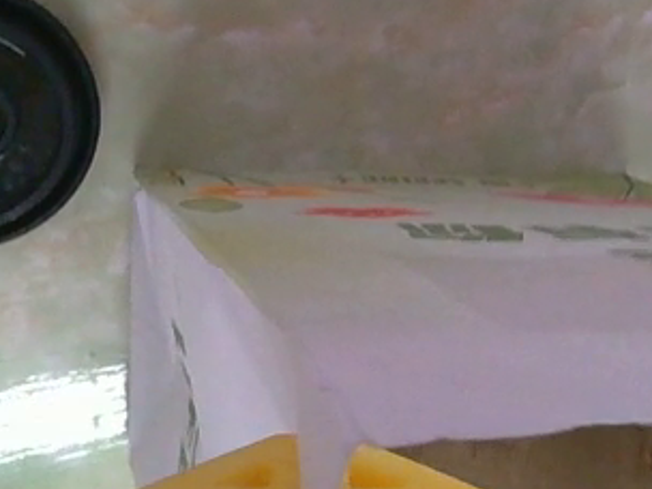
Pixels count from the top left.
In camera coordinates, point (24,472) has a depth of 0.32 m.
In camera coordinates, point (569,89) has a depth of 0.35 m.
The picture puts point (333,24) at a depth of 0.31 m.
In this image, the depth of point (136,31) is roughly 0.29 m.
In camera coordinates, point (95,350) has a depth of 0.32 m.
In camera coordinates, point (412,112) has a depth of 0.33 m.
